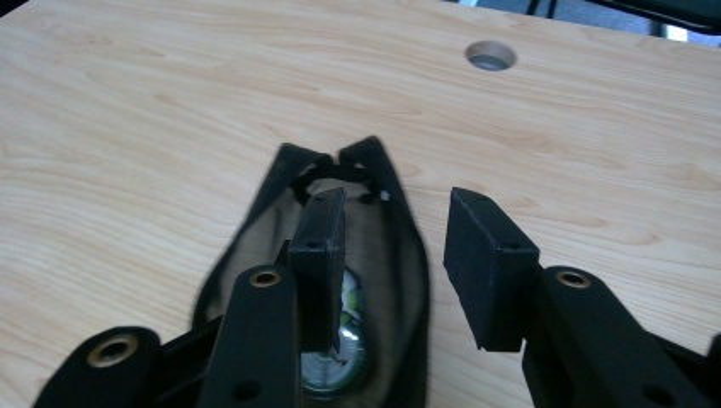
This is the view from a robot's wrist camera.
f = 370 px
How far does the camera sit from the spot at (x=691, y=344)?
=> Roughly 21.1 cm.
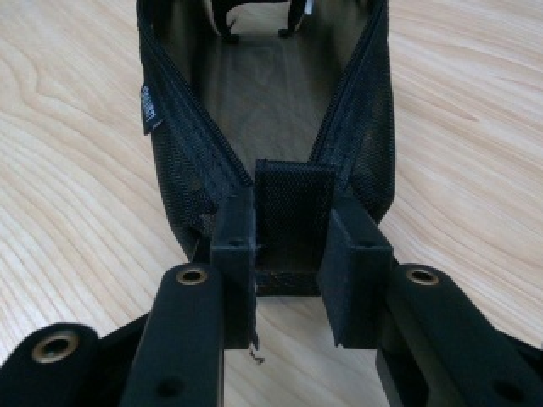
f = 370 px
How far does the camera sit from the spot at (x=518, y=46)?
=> Roughly 26.2 cm.
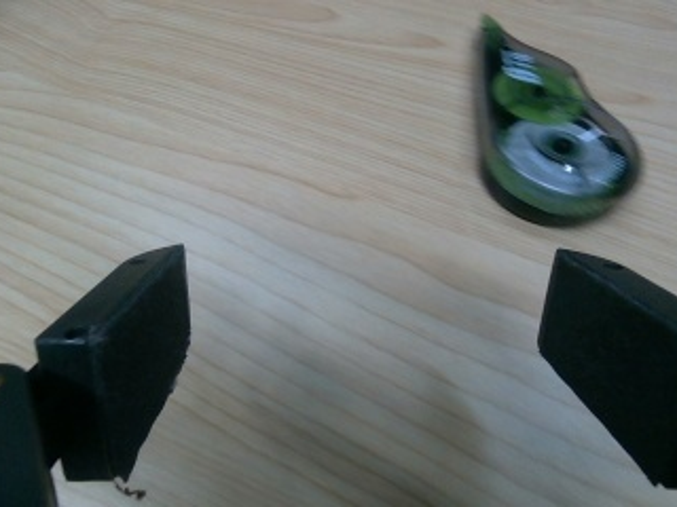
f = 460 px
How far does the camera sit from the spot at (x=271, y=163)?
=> Roughly 16.2 cm.
